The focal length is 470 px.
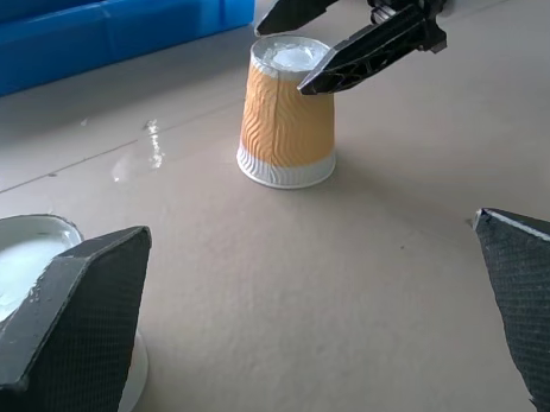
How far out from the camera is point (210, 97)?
1.337ft

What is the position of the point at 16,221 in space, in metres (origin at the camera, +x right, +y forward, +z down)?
(-0.096, 0.172, 0.006)

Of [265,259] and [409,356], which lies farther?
[265,259]

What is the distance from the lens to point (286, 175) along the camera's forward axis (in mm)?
317

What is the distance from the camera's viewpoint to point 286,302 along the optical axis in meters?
0.248

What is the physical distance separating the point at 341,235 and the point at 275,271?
4.9 centimetres

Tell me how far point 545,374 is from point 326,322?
0.167m

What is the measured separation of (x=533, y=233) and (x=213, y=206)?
24.0 centimetres

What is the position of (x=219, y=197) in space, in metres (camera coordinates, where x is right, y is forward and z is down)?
(-0.037, 0.309, -0.006)

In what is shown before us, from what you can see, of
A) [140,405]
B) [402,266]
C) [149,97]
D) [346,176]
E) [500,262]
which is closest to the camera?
[500,262]

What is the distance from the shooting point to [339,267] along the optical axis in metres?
0.267

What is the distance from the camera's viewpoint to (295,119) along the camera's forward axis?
29.4 cm

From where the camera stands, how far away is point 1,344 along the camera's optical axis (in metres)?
0.060

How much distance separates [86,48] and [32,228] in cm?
30.0

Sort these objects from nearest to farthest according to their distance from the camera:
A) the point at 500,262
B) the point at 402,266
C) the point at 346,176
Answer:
the point at 500,262
the point at 402,266
the point at 346,176

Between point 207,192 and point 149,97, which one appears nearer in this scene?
point 207,192

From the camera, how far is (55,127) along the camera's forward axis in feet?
1.207

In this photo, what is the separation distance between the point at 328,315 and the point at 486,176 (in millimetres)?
172

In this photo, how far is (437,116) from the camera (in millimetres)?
388

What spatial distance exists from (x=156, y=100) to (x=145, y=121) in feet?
0.110

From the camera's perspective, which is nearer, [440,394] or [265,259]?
[440,394]

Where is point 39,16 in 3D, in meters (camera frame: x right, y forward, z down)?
(-0.190, 0.376, -0.154)

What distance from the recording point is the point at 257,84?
290 millimetres
